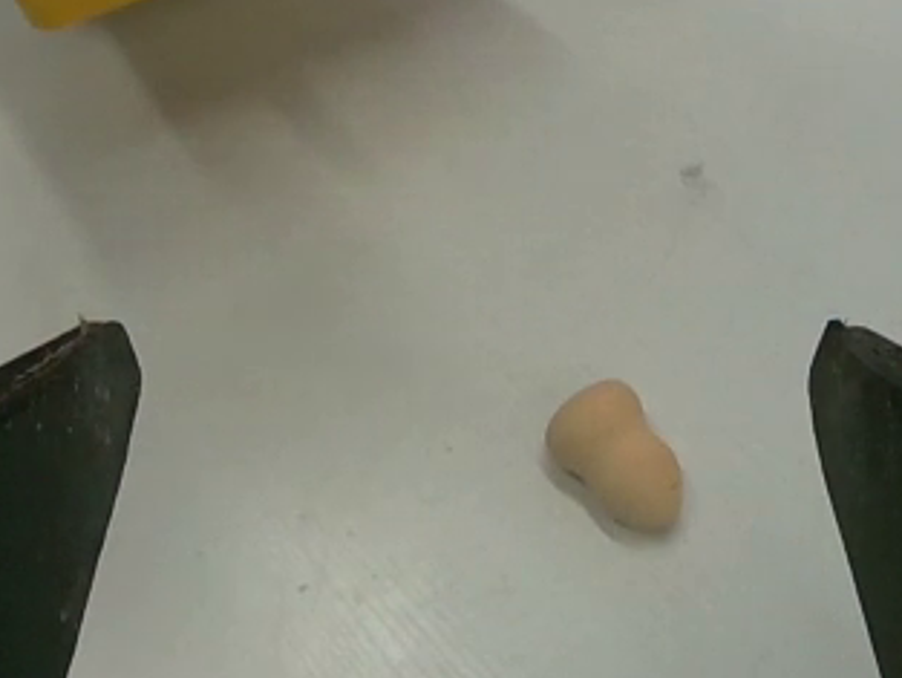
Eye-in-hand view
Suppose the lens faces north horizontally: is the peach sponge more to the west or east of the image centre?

east

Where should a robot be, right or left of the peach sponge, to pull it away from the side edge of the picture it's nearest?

left

